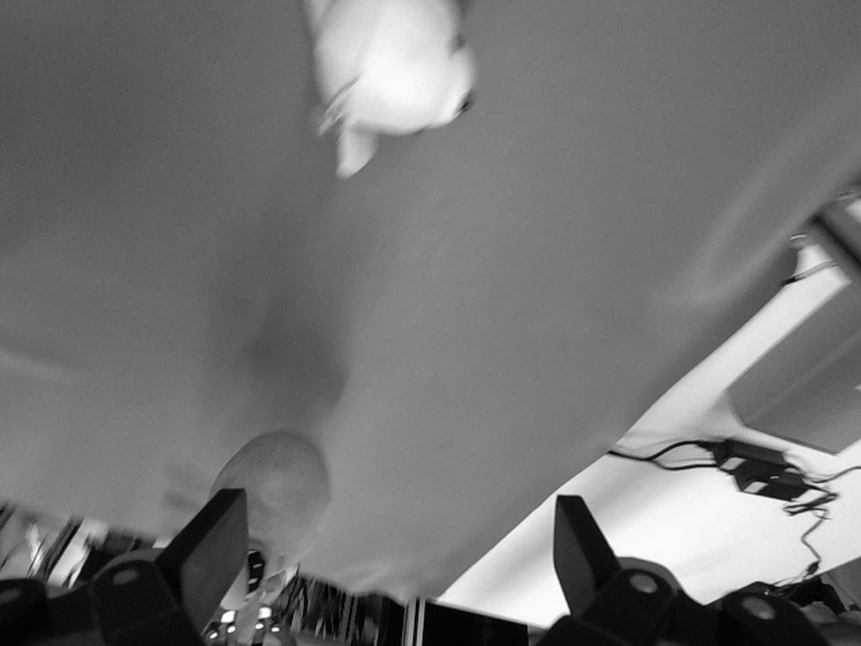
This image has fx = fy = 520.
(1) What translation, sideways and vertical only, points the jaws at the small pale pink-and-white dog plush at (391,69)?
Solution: left: 1.7 centimeters; up: 21.1 centimeters
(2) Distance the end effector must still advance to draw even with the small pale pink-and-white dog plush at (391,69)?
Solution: 18.3 centimeters
